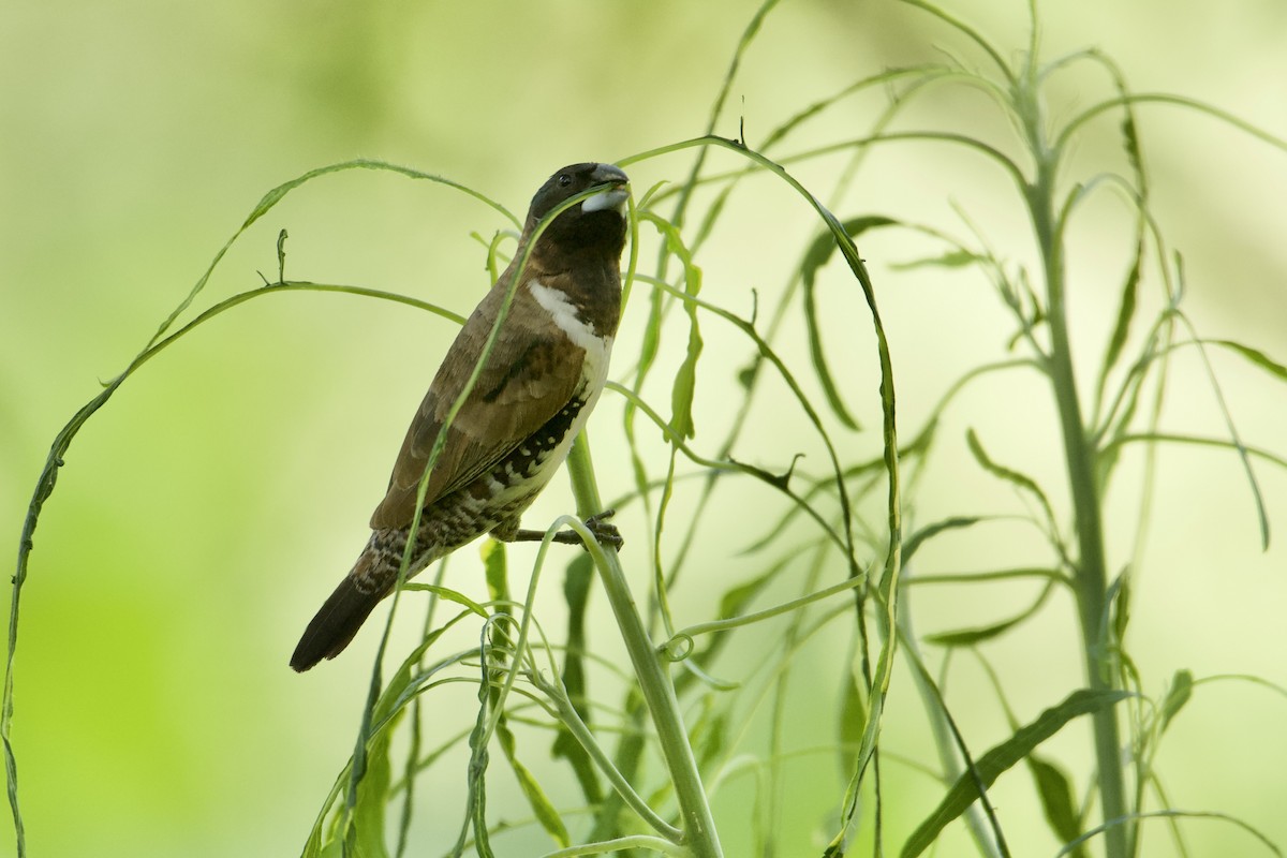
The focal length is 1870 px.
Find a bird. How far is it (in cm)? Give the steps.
Position in the image: (500, 401)
Edges: (307, 668), (626, 178)
Size in the image = √((626 − 307)² + (668 − 178)²) = 585 px
Physical size ≈ 9.3 cm
Distance = focal length × physical size / size in the image = 1870 × 9.3 / 585 = 29.7 cm
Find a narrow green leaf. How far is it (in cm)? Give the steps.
Position in the image: (578, 676)
Edges: (578, 555), (586, 801)
Size in the image = √((586 − 578)² + (801 − 555)²) = 246 px
Physical size ≈ 4.3 cm
Distance = focal length × physical size / size in the image = 1870 × 4.3 / 246 = 32.7 cm
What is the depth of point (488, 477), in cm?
30.1
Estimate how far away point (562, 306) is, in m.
0.304
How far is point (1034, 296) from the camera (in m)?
0.336
